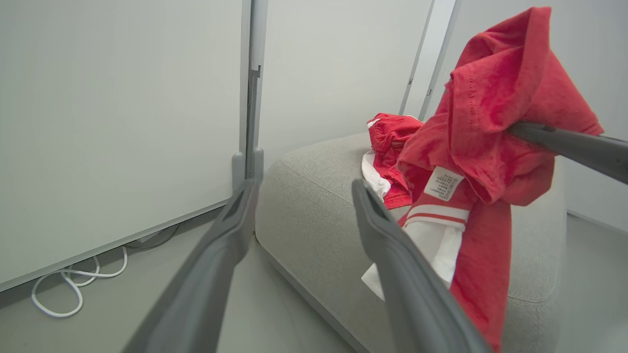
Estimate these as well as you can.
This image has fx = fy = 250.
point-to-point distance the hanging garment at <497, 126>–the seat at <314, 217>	32.4cm
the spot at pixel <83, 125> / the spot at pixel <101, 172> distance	10.8cm
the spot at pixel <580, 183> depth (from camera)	112.0cm
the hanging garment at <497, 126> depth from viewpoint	18.3cm
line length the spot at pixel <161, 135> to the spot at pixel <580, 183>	171.7cm
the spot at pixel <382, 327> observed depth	38.7cm
